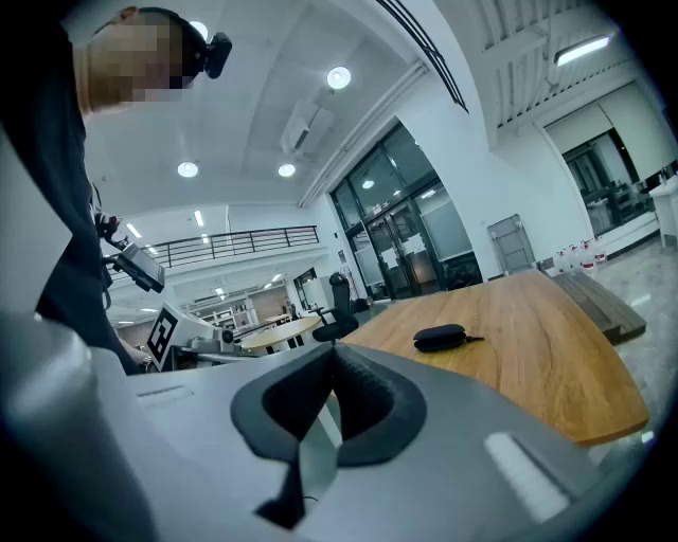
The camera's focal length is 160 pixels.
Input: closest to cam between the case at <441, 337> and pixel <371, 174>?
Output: case at <441, 337>
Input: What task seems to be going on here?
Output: It looks like the gripper is being moved toward the black case on the table, perhaps to pick it up.
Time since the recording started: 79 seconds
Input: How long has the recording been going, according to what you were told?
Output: The recording has been going for 79 seconds.
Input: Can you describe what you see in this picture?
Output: A fisheye view over dark gripper fingers shows a black pouch-like case on a wooden table, with a person wearing head-mounted gear at the left and a bright, high-ceilinged room with a railed upper level and glass doors behind.
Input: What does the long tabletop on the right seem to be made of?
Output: Wood, or a wood-look material
